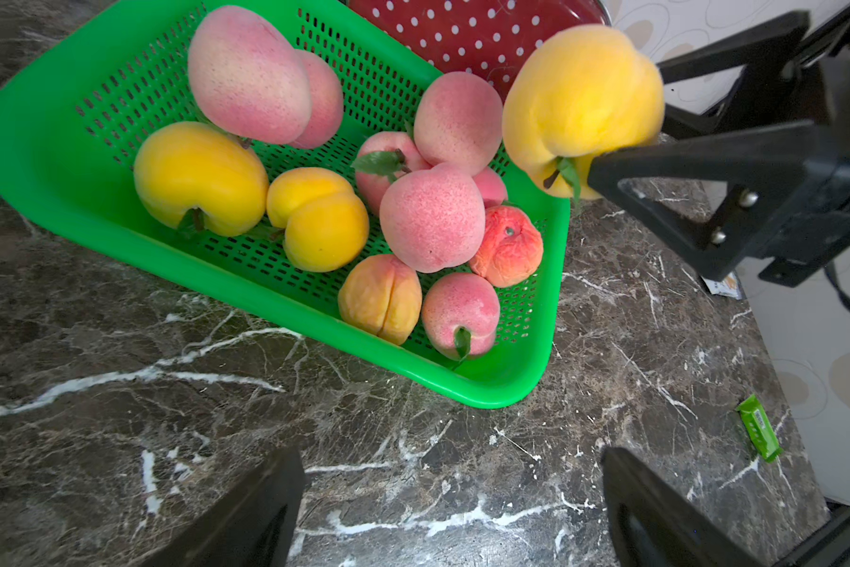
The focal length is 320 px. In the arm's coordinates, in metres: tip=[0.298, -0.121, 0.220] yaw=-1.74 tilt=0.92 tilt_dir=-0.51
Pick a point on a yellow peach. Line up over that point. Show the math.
Yellow peach: at (581, 103)
Spot straight below the gripper: (352, 432)
Gap right in the picture ~ 0.056 m
Gap up in the picture ~ 0.137 m
Picture right, in the arm's axes = (cos(yaw), sin(yaw)) = (cos(-1.74), sin(-1.74)) = (-0.168, -0.986)
Picture up, in the arm's axes = (-sin(yaw), cos(yaw)) = (0.986, -0.168)
Move = gap right * picture right + gap up * picture up = 0.056 * (-0.168, -0.986) + 0.137 * (0.986, -0.168) = (0.126, -0.078) m
New position = tip + move = (0.298, -0.121) + (0.126, -0.078) = (0.424, -0.199) m
Distance to move = sqrt(0.126**2 + (-0.078)**2) = 0.148 m
Already lined up (within 0.02 m)? 0.148 >= 0.02, so no
